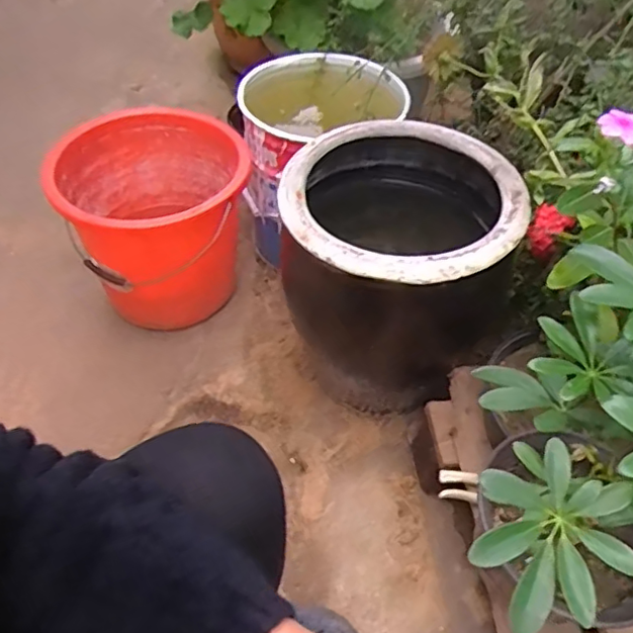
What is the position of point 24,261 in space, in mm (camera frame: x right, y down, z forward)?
(-560, -106, 1156)

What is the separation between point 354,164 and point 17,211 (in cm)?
66.9

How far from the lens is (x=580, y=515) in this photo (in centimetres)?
43.0

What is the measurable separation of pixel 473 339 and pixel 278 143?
0.445 meters

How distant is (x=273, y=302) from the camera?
47.22 inches

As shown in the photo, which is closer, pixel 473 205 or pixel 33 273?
pixel 473 205

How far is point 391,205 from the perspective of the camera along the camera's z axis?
3.202ft

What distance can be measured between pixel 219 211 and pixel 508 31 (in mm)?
482

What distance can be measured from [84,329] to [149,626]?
87.4cm

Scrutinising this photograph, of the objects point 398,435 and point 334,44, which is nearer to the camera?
point 398,435

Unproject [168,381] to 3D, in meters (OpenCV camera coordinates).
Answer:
(-0.255, 0.112, 1.037)

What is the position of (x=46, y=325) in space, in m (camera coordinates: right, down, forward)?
(-0.486, 0.015, 1.083)

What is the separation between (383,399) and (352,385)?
0.072m

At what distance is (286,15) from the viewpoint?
1.198m

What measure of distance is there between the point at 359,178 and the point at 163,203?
40.6 cm

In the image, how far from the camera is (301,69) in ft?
3.811

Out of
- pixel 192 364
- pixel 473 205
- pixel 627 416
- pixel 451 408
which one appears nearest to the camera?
pixel 627 416

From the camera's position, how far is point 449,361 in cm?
95.9

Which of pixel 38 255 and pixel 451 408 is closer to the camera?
pixel 451 408

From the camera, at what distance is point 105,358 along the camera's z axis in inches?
41.77

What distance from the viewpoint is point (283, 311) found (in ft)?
3.930

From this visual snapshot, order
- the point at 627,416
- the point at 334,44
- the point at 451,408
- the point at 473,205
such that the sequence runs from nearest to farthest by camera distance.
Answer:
the point at 627,416 < the point at 451,408 < the point at 473,205 < the point at 334,44

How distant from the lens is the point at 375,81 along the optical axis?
944 mm
